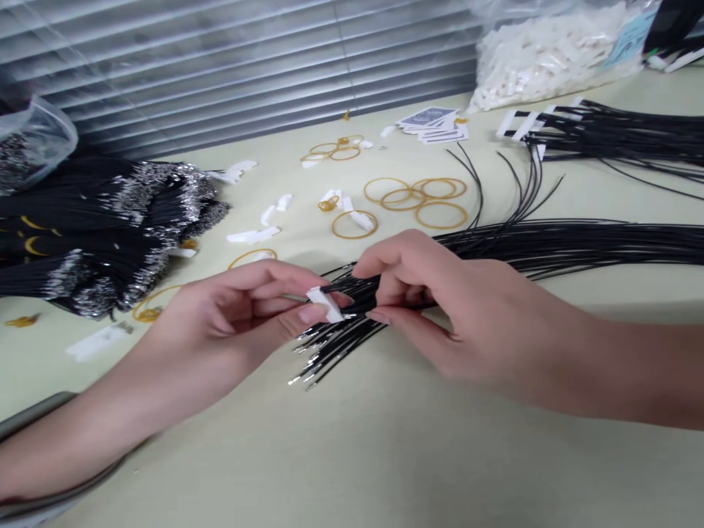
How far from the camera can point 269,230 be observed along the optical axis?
228mm

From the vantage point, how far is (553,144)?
0.21m

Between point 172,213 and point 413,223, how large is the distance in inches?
9.41

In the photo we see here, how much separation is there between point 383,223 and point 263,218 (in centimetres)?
12.2

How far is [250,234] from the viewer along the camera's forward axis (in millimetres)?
227

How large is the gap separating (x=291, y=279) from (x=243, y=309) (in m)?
0.04

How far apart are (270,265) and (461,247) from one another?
0.419ft

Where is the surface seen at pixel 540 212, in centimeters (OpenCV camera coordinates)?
(15.1, -5.4, 17.4)

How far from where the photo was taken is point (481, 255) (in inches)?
5.96

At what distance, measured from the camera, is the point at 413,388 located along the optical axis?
0.392 feet

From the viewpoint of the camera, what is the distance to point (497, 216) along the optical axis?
0.593 feet

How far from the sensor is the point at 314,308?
0.13 metres

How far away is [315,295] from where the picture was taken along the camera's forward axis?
13.0 cm

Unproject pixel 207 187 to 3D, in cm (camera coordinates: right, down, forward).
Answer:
(-17.7, -12.6, 29.6)

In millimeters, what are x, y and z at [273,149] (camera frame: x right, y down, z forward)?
(-122, -239, 370)

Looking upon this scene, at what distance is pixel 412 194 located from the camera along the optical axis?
224 mm
